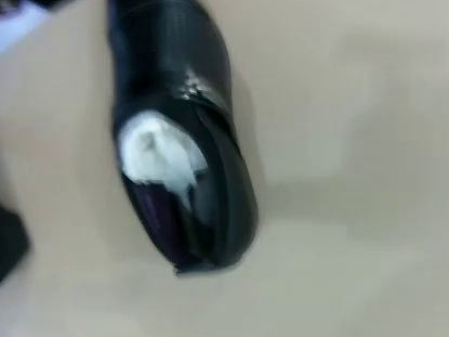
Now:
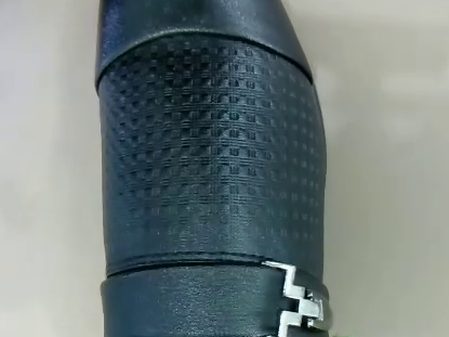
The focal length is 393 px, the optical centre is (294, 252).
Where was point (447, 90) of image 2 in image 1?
[219, 296]
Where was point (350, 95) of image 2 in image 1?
[182, 312]
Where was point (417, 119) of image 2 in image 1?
[213, 313]
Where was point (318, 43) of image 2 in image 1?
[160, 295]
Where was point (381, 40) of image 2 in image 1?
[183, 286]
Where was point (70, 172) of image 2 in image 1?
out of view
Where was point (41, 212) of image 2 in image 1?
out of view
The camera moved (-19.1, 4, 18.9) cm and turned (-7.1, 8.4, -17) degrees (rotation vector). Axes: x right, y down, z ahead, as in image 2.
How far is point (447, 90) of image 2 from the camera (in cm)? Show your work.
Same point in image 1: (219, 296)
Lens distortion: too large to triangulate
Depth by eye ≈ 15.6 cm
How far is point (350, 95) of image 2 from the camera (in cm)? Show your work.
Same point in image 1: (182, 312)
Lens distortion: too large to triangulate
Depth by eye ≈ 16.0 cm
